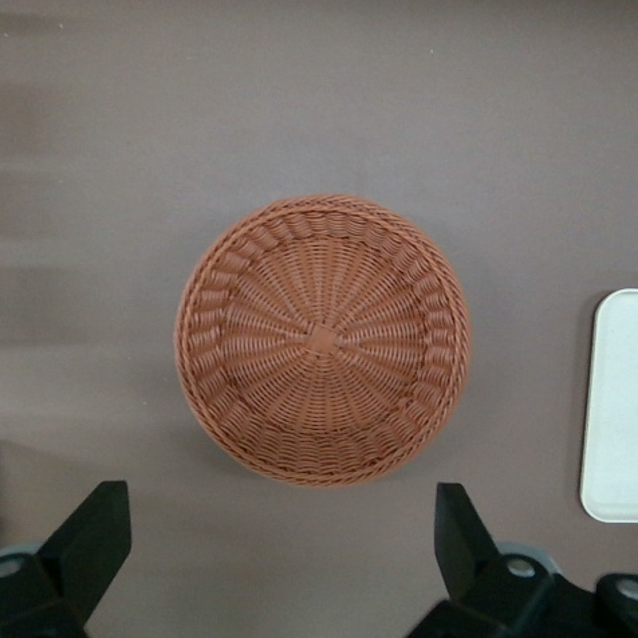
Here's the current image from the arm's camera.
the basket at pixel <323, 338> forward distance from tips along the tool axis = 15.4 inches
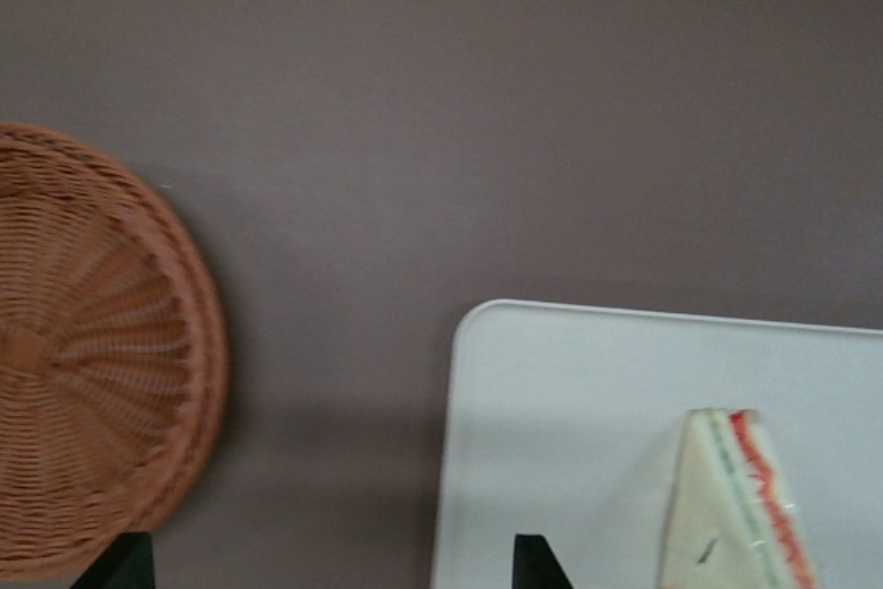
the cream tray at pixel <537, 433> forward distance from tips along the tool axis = 10.7 inches
